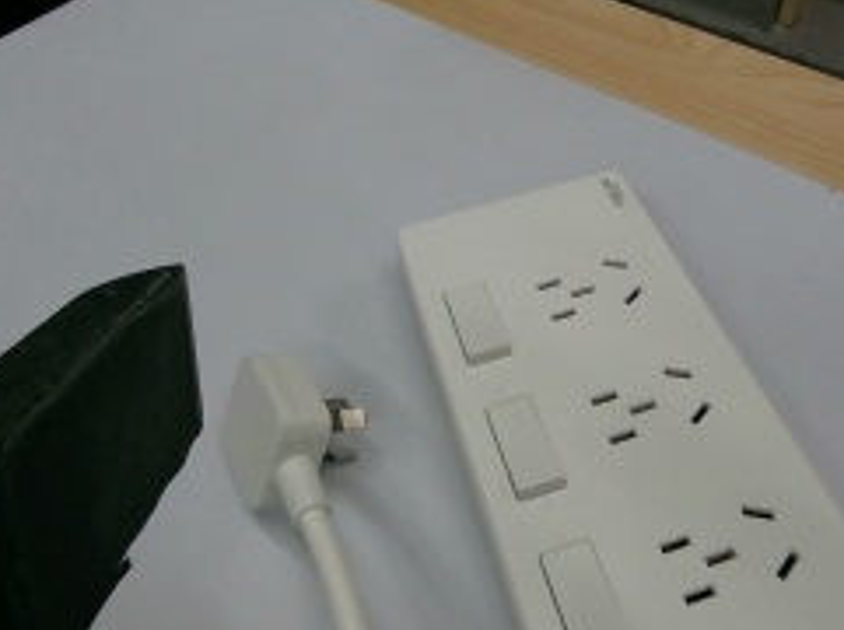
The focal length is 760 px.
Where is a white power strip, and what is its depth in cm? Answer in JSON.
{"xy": [684, 554], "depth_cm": 18.6}
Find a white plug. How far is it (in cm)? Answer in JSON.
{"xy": [281, 421], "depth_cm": 20.6}
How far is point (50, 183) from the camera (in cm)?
33.6
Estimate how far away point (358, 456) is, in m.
0.24
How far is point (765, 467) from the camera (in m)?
0.20
